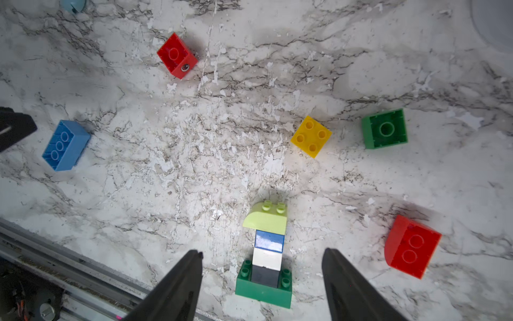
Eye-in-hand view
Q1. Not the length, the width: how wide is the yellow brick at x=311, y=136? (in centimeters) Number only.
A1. 3.2

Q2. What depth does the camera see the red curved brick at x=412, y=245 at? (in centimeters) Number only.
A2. 17.5

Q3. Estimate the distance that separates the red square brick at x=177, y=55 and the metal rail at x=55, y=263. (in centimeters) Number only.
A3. 38.4

